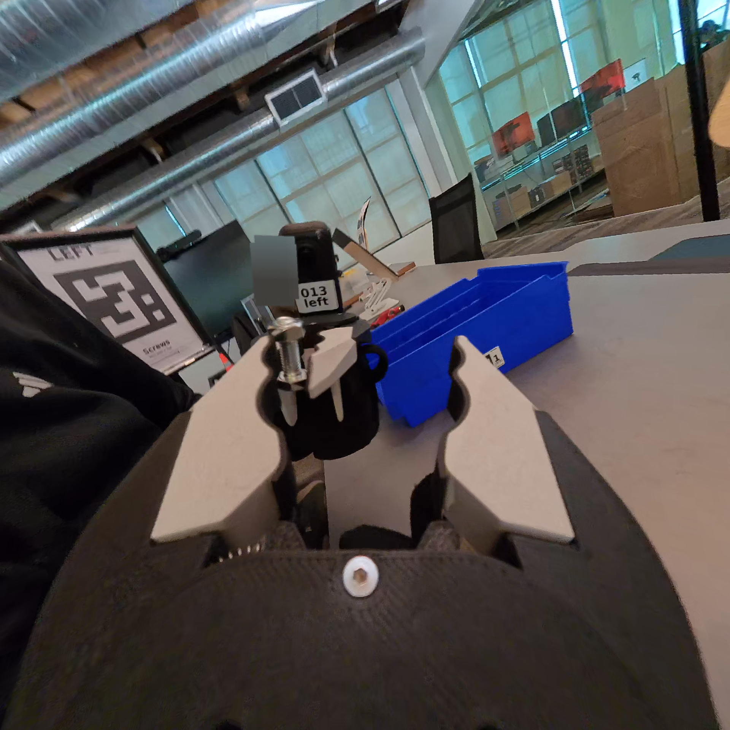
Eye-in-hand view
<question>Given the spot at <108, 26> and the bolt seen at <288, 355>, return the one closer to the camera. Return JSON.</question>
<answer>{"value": "bolt seen at <288, 355>"}</answer>
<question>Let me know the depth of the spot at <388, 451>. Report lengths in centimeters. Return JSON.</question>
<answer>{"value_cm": 40.8}</answer>
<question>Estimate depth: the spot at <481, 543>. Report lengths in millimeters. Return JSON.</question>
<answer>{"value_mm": 67}</answer>
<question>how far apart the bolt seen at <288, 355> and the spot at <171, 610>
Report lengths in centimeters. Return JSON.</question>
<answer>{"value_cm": 12.2}</answer>
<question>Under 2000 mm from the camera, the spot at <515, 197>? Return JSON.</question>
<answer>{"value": false}</answer>
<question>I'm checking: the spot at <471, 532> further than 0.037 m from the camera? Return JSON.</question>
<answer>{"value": true}</answer>
